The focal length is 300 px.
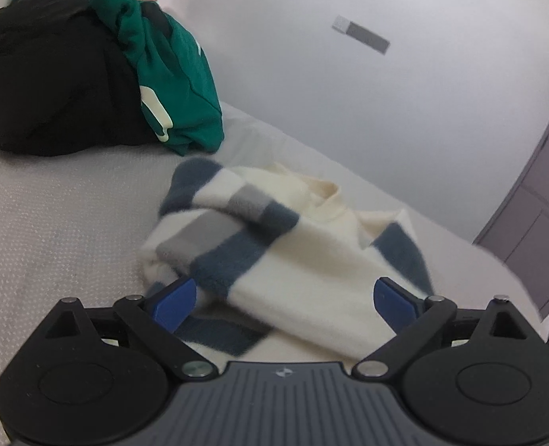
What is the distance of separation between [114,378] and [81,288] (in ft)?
0.77

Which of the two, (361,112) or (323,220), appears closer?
(323,220)

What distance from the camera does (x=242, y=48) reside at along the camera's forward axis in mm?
1550

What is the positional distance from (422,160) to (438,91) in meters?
0.45

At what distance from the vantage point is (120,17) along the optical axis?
1.025 feet

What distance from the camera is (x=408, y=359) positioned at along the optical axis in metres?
0.06

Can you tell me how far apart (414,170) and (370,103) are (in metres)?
0.51

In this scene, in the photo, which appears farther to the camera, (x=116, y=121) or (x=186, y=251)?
(x=116, y=121)

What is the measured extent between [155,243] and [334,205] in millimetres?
363

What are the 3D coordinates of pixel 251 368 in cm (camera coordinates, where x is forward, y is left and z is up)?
(6.2, 0.6, -3.4)

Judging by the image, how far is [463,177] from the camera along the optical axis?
5.423ft

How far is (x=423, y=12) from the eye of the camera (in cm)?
123.9

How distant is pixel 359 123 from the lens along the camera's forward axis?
163.7cm

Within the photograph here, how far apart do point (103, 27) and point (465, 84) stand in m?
1.88

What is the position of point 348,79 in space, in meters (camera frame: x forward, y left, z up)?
(1.532, -0.428, 0.839)

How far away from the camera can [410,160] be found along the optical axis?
1.67 meters

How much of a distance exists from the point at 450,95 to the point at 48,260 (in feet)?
6.43

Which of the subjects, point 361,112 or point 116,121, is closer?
point 116,121

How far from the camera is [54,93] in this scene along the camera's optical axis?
27.1 cm

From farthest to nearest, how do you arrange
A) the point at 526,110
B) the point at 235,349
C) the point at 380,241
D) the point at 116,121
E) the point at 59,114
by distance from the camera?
1. the point at 526,110
2. the point at 380,241
3. the point at 116,121
4. the point at 59,114
5. the point at 235,349

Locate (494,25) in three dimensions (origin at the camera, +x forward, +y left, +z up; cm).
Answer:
(113.3, -137.3, 124.3)

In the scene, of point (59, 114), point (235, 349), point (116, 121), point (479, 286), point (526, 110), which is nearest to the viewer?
point (235, 349)

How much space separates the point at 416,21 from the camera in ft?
4.20
